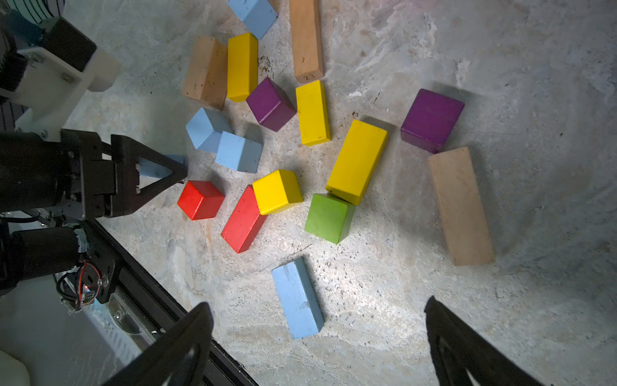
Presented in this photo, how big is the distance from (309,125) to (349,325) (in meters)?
0.169

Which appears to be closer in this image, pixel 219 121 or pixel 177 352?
pixel 177 352

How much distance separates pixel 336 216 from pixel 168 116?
0.264m

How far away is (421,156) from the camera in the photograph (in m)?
0.173

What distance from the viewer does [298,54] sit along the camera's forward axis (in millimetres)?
198

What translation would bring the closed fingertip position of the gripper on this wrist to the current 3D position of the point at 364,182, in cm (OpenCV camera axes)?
(4.0, -5.7, 7.8)

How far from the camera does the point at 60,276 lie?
0.365 m

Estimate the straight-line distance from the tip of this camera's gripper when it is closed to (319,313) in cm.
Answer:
11.6

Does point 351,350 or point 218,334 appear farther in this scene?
point 218,334

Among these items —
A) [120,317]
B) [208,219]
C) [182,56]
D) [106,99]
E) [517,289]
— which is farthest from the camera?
[106,99]

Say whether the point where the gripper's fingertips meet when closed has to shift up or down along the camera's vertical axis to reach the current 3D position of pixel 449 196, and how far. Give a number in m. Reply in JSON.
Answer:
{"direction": "up", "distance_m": 0.047}

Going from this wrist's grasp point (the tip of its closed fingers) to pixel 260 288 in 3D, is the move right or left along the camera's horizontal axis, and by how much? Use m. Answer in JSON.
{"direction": "left", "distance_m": 0.056}

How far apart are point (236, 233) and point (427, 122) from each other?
0.629ft

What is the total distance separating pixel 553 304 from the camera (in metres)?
0.142

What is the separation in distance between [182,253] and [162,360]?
9.20 inches

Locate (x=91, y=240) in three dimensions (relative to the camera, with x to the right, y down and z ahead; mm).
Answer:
(-334, 69, 324)

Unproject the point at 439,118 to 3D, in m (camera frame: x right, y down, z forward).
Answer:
(0.083, -0.044, 0.142)

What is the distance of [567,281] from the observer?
0.140m

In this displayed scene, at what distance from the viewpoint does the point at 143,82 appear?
0.996 ft

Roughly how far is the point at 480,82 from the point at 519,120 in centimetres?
3.6

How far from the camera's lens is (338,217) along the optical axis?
6.50 inches

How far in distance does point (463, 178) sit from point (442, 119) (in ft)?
0.134

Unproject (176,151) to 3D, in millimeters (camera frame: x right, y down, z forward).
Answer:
(-176, -47, 278)

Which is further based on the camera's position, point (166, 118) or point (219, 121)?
point (166, 118)

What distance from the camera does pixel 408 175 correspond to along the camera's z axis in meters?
0.176

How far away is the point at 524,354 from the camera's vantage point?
147 mm

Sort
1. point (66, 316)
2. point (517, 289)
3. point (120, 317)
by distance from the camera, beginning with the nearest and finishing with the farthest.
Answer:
point (517, 289) → point (120, 317) → point (66, 316)
